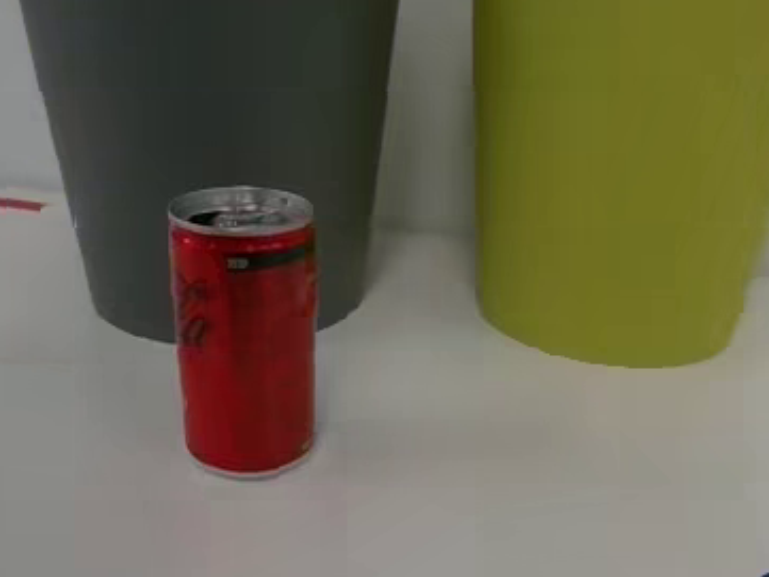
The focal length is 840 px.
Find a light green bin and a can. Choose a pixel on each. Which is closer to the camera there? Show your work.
Light green bin: pixel (642, 92), depth ≈ 36.6 cm
Can: pixel (246, 286), depth ≈ 29.2 cm
Comparison: 29.2 < 36.6
Answer: can
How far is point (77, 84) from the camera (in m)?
0.37
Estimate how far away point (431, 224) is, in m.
0.60
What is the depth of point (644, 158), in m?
0.38
